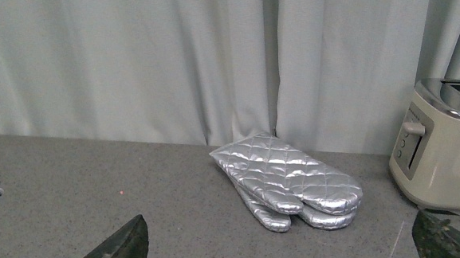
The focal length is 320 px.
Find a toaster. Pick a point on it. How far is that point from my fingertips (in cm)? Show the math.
Where the fingertips would meet: at (278, 221), depth ≈ 10.2 cm
Toaster: at (446, 159), depth ≈ 47.4 cm
Forward = object depth - fingertip depth = 47.4 - 10.2 = 37.2 cm
Right of the fingertips ≈ 29.0 cm
Down from the fingertips ≈ -2.5 cm
Total distance = √(forward² + right² + down²) = √(37.2² + 29.0² + (-2.5)²) = 47.2 cm
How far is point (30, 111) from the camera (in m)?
0.69
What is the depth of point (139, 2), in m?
0.56
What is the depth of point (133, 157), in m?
0.66
